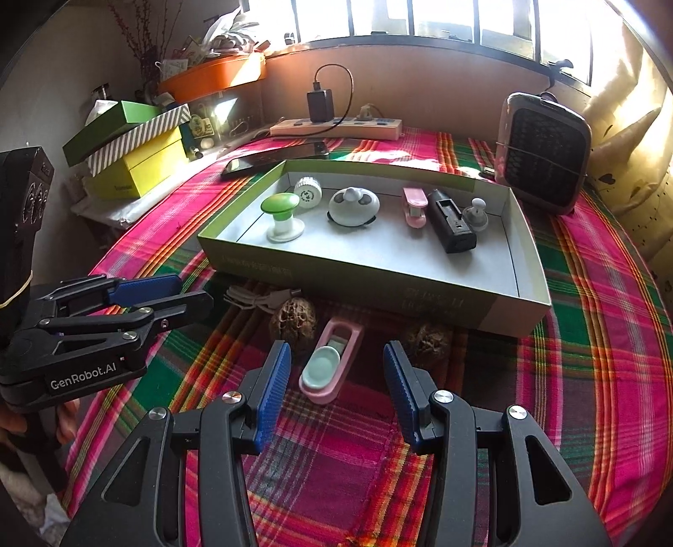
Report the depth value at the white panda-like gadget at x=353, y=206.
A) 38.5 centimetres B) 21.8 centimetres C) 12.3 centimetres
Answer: B
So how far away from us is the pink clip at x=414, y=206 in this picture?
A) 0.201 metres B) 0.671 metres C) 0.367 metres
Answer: A
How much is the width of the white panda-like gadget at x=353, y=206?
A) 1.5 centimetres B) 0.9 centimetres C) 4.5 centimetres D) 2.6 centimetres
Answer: C
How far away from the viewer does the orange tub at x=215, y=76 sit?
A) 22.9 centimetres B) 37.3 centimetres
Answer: B
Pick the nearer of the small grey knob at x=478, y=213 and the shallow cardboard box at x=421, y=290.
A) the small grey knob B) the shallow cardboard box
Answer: B
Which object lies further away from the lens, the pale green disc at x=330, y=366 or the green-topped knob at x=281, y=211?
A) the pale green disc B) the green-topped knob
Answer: B
